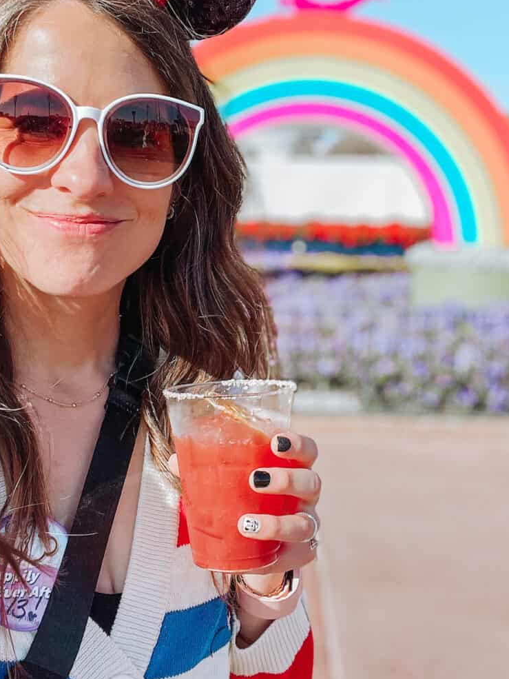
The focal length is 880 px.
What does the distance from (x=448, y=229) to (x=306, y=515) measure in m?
8.42

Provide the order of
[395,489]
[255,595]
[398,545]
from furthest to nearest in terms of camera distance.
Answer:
[395,489], [398,545], [255,595]

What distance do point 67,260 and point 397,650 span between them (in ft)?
9.99

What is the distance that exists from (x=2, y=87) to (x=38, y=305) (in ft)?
1.18

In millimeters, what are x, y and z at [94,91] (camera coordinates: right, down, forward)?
(-244, -379, 1328)

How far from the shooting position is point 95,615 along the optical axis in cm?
133

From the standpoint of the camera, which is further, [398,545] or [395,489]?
[395,489]

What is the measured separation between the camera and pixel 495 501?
583 cm

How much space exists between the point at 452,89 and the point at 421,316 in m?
2.43

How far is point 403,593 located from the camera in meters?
4.40

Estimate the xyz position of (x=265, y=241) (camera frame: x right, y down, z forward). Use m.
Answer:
(0.17, -1.50, 13.51)

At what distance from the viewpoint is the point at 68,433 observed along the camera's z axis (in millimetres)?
1475

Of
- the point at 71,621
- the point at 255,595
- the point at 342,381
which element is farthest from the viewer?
the point at 342,381

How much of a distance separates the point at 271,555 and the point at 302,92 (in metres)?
8.81

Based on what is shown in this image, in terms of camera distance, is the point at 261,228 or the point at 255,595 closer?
the point at 255,595

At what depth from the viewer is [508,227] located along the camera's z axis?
9.14 metres

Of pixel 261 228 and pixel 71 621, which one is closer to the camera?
pixel 71 621

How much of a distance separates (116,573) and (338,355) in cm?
716

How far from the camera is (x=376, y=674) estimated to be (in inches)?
145

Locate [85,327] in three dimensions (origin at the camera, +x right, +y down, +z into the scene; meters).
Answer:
(-0.29, -0.02, 1.53)

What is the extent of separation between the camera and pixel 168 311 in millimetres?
1698

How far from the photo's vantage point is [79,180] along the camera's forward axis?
1326 millimetres

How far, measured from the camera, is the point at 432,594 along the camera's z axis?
439 centimetres
